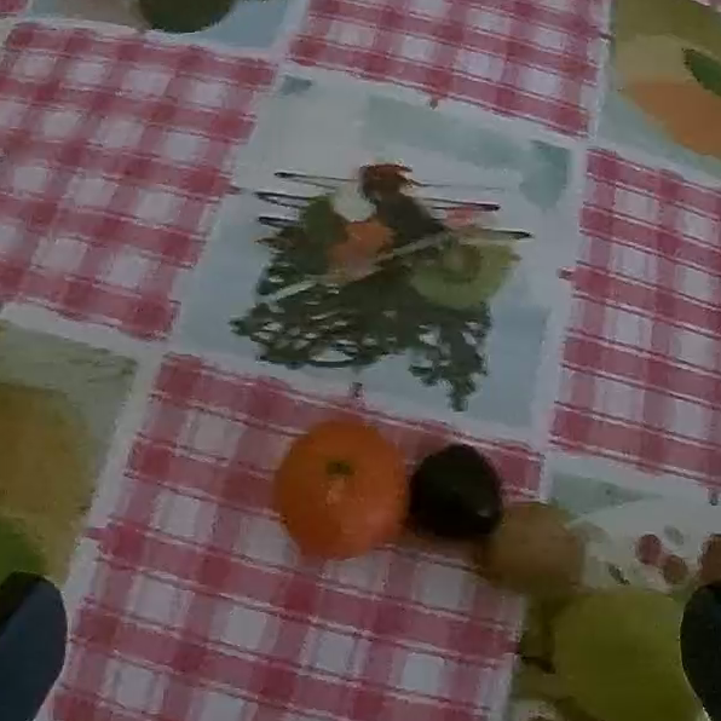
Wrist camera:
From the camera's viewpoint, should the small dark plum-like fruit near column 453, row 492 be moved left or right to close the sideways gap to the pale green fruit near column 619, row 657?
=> Right.
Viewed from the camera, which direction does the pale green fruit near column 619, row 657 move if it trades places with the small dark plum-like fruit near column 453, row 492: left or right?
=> Left.
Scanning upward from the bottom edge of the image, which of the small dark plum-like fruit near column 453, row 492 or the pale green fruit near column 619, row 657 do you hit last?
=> The small dark plum-like fruit.
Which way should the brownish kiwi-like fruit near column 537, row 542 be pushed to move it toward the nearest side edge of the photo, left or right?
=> Right.
